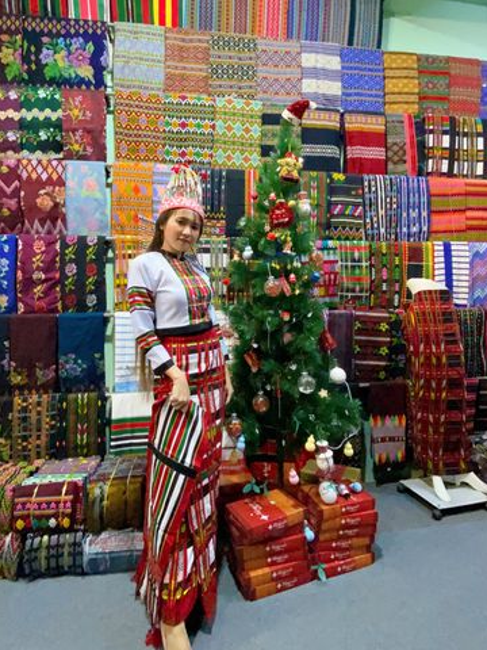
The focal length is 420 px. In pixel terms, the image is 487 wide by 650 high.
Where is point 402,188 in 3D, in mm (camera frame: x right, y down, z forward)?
(1115, -964, 2907)

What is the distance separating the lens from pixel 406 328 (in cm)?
264

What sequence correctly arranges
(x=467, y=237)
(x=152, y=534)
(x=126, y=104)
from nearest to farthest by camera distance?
(x=152, y=534)
(x=126, y=104)
(x=467, y=237)

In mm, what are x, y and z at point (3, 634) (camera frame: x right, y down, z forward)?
(-910, 1157, 1660)

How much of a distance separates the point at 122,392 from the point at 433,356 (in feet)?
6.18

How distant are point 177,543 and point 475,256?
2687 millimetres

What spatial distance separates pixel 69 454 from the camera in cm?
254

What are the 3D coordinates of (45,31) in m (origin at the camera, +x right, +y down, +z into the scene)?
(-1.24, -1.83, 2.41)

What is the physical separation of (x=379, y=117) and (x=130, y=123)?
1734 millimetres

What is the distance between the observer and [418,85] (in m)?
2.94

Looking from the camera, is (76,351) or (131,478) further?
(76,351)

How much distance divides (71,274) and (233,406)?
127 centimetres

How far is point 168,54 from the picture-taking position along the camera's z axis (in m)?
2.56

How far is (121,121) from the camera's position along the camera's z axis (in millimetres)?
2537

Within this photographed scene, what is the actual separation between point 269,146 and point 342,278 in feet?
3.36

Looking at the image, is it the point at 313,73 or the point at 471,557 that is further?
the point at 313,73

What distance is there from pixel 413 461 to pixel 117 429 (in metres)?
1.95

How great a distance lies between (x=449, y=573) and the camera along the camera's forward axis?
207cm

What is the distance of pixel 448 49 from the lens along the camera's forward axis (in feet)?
10.3

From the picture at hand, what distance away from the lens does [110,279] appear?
266cm

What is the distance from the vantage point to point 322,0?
2728 mm

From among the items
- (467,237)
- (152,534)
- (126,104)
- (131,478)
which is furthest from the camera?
(467,237)

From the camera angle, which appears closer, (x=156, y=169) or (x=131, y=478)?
(x=131, y=478)
